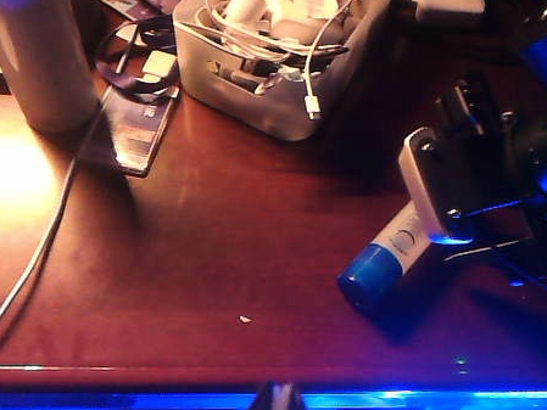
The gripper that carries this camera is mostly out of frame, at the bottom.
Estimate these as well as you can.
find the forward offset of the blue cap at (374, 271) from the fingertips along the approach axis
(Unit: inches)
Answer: 10.9 in.
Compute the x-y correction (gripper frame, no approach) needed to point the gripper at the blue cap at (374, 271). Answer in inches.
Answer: 1.5 in to the right / 7.9 in down.
